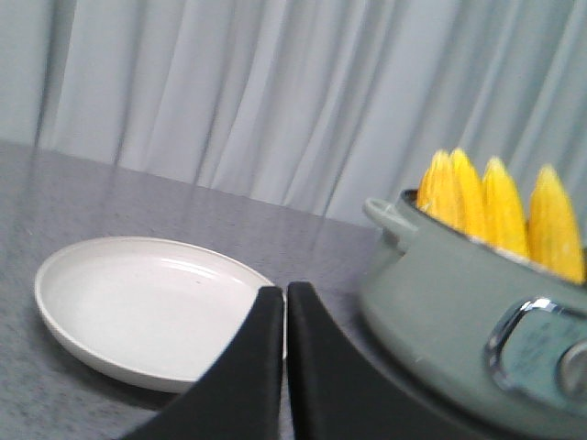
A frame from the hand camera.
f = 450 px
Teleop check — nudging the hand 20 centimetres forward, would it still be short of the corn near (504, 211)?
Yes.
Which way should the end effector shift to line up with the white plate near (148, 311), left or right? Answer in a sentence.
The white plate near (148, 311) lies to the gripper's left.
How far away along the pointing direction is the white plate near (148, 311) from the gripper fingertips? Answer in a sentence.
Along the gripper's pointing direction, the white plate near (148, 311) lies ahead of the fingertips by 20.4 centimetres.
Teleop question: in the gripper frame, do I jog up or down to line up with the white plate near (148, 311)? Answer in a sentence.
For pointing at the white plate near (148, 311), the required vertical shift in the gripper's frame is down.
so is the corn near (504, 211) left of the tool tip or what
No.
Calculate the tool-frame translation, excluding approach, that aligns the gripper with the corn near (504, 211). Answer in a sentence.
The alignment correction needed for the corn near (504, 211) in the gripper frame is 24.7 centimetres to the right and 12.3 centimetres down.
